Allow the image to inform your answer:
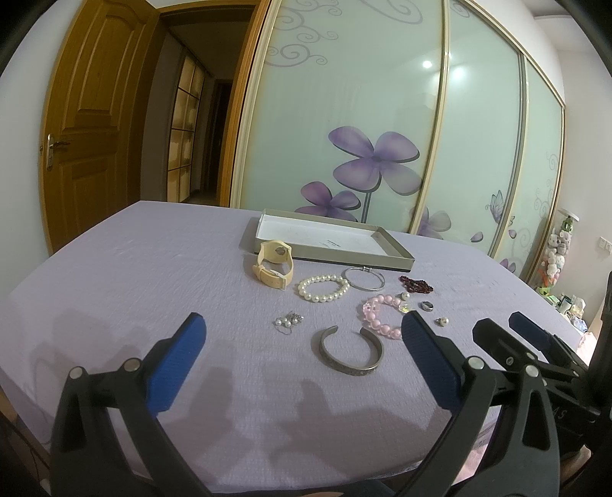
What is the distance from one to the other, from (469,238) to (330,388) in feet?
4.669

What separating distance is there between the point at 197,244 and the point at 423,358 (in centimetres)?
37.4

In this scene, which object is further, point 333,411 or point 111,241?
point 111,241

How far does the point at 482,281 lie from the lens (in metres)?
0.446

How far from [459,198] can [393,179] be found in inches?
18.02

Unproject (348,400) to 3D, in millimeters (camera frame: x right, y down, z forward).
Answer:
(36, 126, 165)

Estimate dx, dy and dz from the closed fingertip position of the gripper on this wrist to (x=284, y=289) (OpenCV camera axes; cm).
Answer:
(-2.7, 1.8, 16.9)

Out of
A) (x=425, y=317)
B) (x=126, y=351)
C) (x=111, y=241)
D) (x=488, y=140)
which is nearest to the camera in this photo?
(x=126, y=351)

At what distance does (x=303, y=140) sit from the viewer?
843 millimetres

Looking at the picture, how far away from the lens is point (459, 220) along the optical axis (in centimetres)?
111.7

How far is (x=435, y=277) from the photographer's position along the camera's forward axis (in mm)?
422

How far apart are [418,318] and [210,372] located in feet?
0.542

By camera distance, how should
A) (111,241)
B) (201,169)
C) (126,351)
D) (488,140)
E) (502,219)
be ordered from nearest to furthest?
(126,351) → (111,241) → (488,140) → (502,219) → (201,169)

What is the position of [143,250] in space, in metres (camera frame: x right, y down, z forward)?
(-0.259, 0.003, 0.313)

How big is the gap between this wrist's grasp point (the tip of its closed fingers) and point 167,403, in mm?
89

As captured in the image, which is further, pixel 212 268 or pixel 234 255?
pixel 234 255

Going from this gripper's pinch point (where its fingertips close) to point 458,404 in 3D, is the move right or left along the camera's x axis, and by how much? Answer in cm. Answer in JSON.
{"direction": "right", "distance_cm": 5.1}

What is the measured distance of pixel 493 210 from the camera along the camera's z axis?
112.8cm

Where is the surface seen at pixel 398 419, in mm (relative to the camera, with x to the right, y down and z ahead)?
(78, 143, 147)

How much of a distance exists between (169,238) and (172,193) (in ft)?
9.013

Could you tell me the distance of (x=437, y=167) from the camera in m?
0.957

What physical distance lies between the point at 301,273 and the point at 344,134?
72.1cm

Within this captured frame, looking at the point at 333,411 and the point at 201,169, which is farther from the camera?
the point at 201,169

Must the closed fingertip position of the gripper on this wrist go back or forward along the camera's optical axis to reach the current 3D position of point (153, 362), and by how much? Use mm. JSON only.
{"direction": "back", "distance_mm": 66}

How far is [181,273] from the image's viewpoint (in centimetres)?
28.7

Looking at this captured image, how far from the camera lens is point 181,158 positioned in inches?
104.20

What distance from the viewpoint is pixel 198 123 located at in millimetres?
2963
